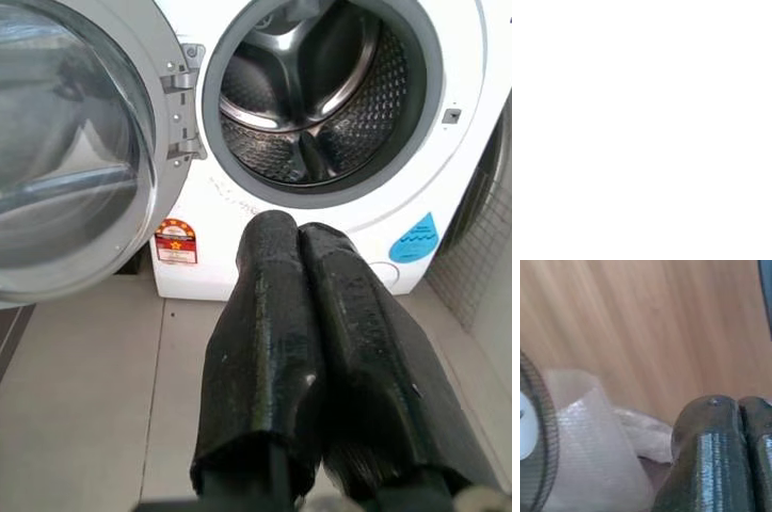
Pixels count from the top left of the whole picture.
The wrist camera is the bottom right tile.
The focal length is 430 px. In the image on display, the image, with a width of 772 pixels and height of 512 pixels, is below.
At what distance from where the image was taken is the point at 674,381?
0.942 meters

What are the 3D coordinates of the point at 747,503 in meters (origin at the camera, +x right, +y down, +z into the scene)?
(0.015, 0.017, 0.060)

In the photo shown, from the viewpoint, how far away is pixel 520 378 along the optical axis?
2.239ft

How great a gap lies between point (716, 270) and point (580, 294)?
0.896ft

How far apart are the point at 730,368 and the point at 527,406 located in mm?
431

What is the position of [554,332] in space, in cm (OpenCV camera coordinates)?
(-18.7, -11.2, 93.4)

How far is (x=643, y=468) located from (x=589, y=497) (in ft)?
0.510

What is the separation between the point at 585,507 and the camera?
0.908 m

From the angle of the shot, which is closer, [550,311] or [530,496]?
[530,496]

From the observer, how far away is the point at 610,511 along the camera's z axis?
3.001ft

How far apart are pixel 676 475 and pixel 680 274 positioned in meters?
0.747

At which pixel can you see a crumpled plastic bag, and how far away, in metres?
(595,444), 0.838 metres

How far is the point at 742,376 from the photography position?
35.09 inches

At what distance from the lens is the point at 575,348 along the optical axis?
3.109 feet

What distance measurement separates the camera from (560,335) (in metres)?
0.935

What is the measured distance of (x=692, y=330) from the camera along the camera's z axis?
85.0 cm

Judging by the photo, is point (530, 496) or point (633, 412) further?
point (633, 412)

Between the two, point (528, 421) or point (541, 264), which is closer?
point (528, 421)
